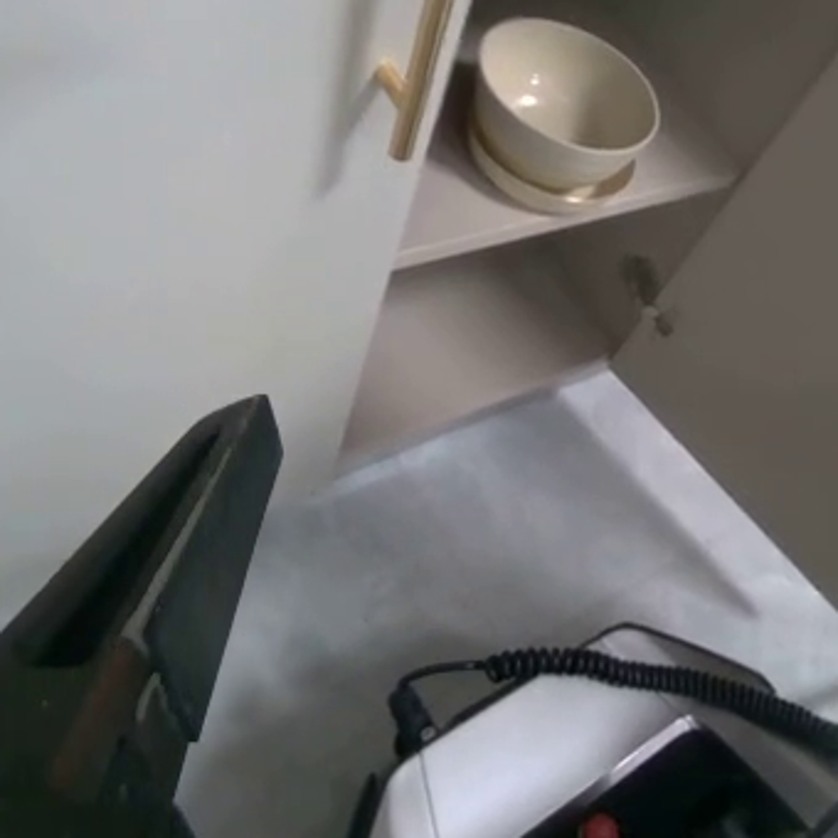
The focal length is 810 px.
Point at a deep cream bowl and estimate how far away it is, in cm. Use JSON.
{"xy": [563, 97], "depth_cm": 67.0}
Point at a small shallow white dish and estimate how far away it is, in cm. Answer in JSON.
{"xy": [585, 198], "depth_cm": 64.1}
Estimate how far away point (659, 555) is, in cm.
101.2
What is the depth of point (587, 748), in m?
0.614
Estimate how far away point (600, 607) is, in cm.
95.5
